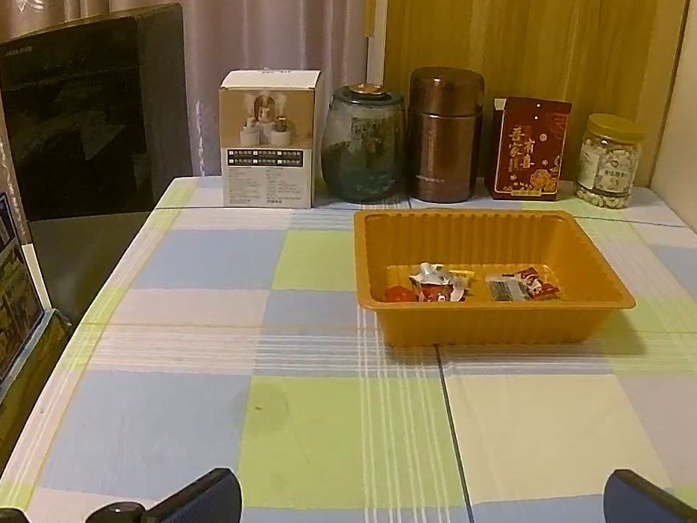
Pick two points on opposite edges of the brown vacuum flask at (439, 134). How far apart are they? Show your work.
Real span ≈ 10.7 cm
Edges: (408, 132), (481, 138)
Apparent span = √((481 - 408)² + (138 - 132)²) = 73 px
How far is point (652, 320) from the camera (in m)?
0.617
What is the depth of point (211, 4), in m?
1.338
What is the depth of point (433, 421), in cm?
47.1
